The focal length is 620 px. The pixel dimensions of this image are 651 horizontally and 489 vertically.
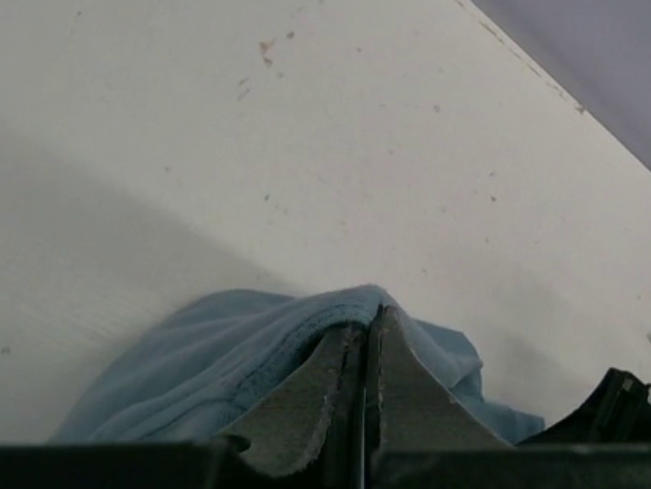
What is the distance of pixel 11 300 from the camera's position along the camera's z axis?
0.392 meters

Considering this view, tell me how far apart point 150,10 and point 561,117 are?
0.467 m

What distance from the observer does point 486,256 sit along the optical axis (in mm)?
588

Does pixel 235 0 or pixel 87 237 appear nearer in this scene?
pixel 87 237

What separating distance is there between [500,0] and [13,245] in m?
0.545

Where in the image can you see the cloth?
(223, 347)

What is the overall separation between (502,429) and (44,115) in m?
0.439

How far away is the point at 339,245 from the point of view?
1.672ft

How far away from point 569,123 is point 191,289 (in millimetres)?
493

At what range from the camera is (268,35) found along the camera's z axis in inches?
20.45

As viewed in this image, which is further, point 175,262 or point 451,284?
point 451,284

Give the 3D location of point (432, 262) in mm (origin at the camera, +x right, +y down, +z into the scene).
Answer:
(98, 16, 553)

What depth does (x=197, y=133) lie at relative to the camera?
47.1 cm

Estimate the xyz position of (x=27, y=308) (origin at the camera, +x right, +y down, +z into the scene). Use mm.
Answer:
(-177, 38, 395)

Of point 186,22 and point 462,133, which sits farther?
point 462,133

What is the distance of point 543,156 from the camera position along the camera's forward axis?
0.661 meters

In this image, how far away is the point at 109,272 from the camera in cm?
42.1

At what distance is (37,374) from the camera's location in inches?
15.35
